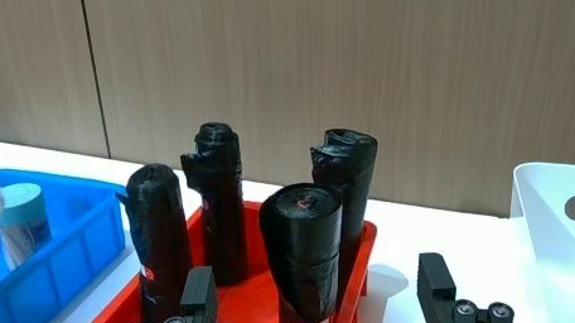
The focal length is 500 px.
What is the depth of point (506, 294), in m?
0.478
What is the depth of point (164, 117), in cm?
70.8
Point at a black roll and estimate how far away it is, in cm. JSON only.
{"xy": [213, 169], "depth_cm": 44.2}
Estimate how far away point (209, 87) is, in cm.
66.7
